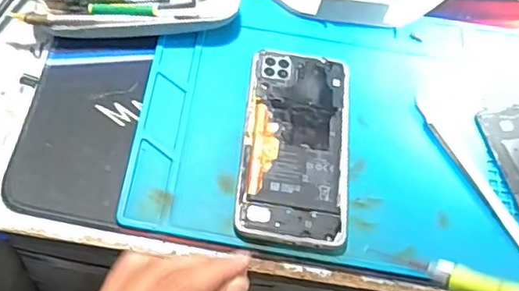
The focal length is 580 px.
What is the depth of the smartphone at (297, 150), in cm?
42.4
